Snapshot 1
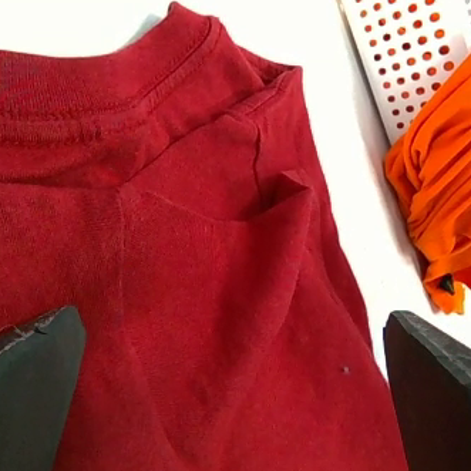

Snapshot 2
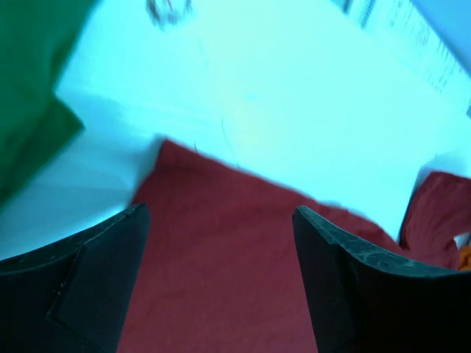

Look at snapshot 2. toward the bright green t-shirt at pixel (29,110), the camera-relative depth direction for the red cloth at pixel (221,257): closer
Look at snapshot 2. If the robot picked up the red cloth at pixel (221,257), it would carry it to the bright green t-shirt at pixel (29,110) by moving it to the left in the frame.
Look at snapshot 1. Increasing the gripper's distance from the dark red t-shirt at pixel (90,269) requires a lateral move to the right.
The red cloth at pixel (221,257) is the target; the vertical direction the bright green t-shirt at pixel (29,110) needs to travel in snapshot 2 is down.
